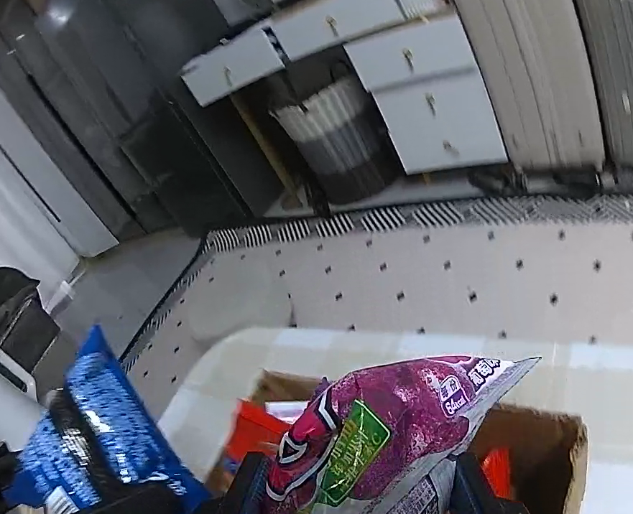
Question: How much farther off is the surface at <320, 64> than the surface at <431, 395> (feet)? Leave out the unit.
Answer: 4.8

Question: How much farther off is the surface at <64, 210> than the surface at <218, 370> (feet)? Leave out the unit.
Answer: 7.9

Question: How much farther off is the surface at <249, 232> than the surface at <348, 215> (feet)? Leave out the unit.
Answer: 1.1

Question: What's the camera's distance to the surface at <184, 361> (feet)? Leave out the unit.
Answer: 5.0

